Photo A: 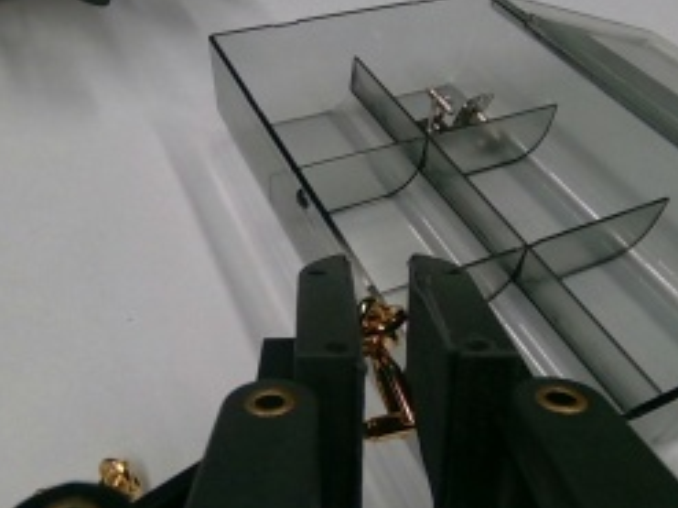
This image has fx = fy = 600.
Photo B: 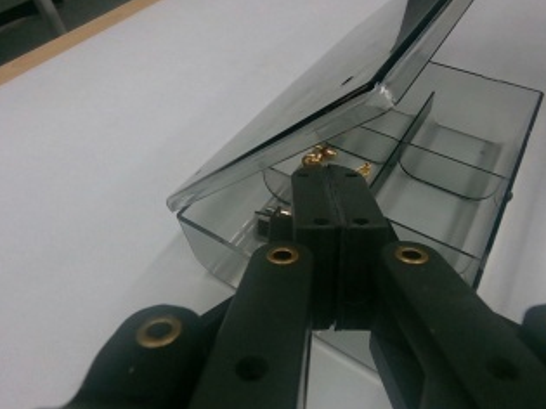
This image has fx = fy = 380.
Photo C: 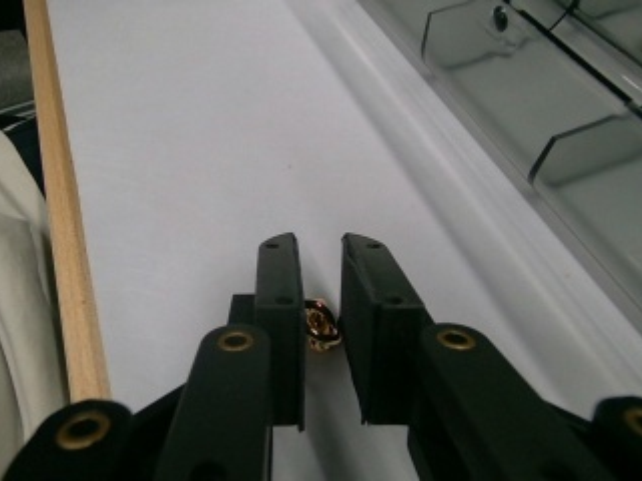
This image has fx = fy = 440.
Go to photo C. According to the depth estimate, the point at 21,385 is 14.5 centimetres from the camera.
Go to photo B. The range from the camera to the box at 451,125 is 25.8 centimetres.
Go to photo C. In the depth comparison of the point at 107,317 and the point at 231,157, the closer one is the point at 107,317.
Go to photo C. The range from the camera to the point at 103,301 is 11.7 centimetres.
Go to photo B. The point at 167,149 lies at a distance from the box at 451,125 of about 20.0 centimetres.
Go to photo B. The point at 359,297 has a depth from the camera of 8.2 centimetres.
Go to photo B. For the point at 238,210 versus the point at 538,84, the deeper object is the point at 538,84.
